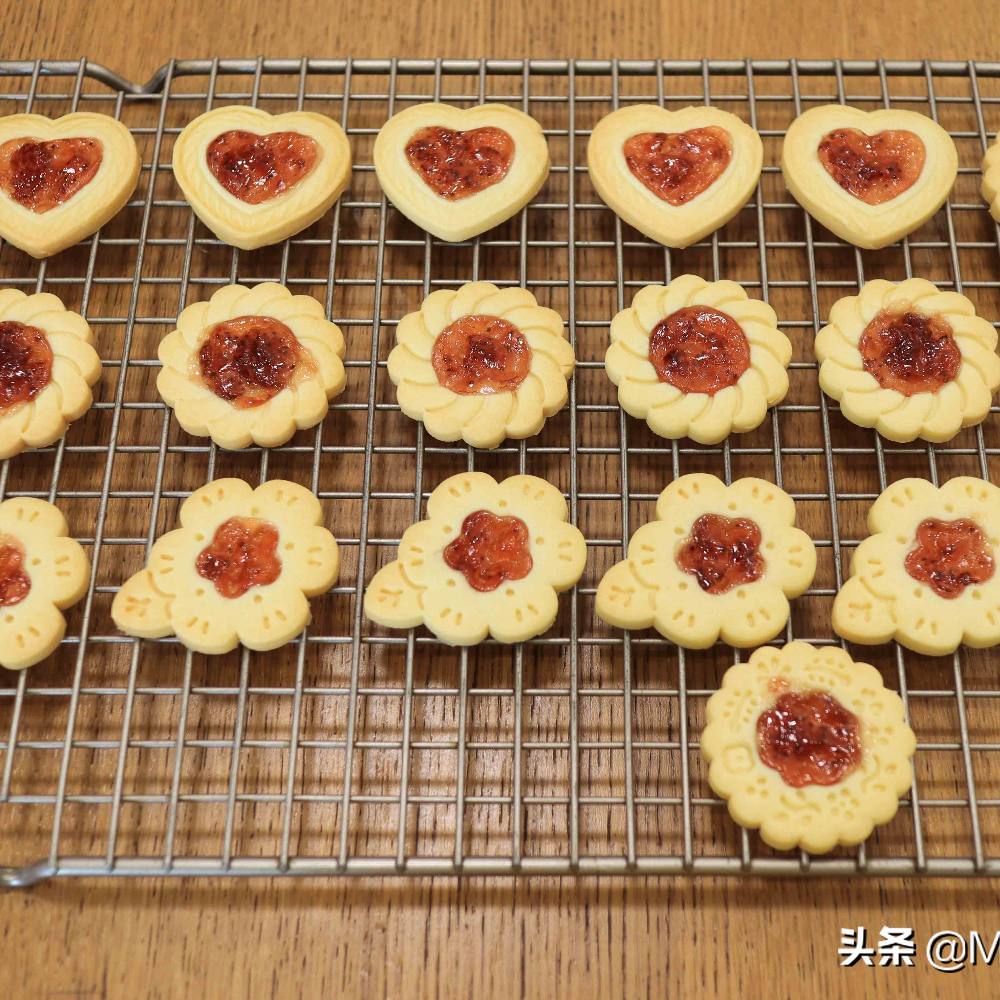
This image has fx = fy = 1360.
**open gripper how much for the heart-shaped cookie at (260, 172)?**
2.1 in

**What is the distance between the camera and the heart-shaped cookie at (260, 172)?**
16.2 in

